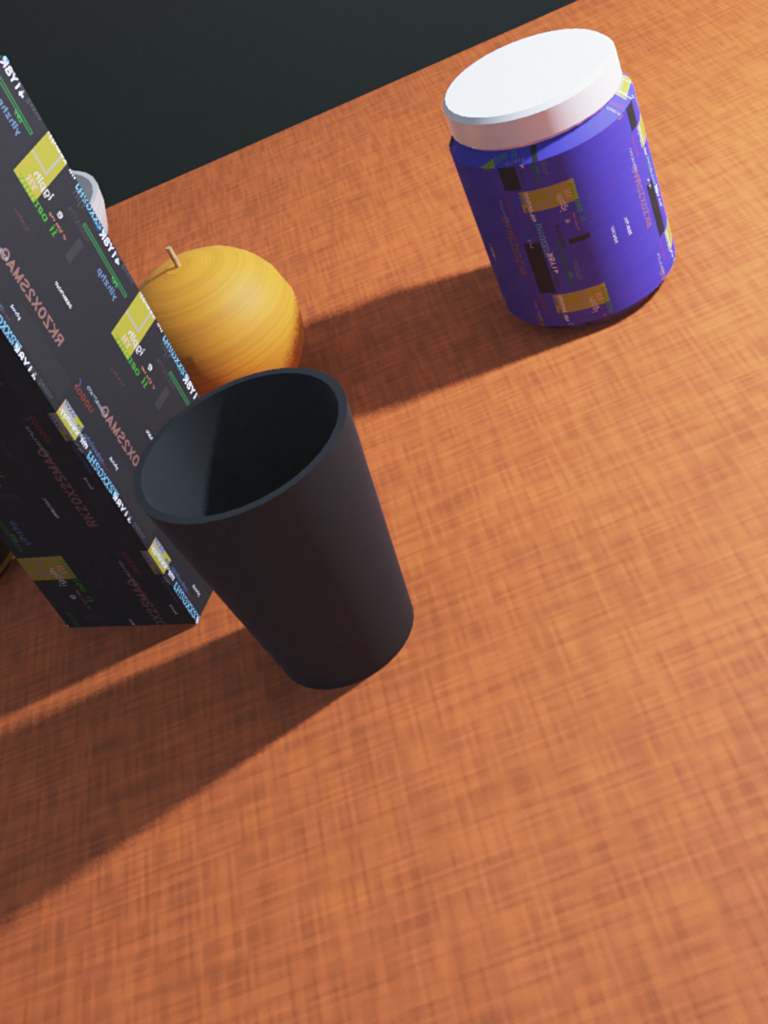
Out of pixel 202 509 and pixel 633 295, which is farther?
pixel 633 295

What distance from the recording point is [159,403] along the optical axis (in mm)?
503

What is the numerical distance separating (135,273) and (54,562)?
316mm

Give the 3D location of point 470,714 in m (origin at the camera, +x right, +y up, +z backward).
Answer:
(0.029, -0.067, -0.431)

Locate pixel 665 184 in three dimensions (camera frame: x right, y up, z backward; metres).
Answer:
(0.138, 0.160, -0.635)

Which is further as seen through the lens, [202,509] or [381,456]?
[381,456]

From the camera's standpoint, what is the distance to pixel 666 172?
2.111 feet

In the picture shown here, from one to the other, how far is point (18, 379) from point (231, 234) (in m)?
0.355

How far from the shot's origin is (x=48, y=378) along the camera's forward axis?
17.58 inches

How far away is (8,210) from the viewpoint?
43.4 cm

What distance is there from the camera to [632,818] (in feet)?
1.244

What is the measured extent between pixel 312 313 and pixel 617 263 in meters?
0.182

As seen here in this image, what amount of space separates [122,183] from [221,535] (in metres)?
0.851

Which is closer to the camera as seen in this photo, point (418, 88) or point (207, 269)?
point (207, 269)

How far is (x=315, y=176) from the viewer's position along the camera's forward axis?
0.792 meters

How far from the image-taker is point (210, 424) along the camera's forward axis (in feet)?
1.496

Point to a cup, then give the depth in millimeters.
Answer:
(288,541), 407 millimeters

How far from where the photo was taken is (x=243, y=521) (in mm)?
397
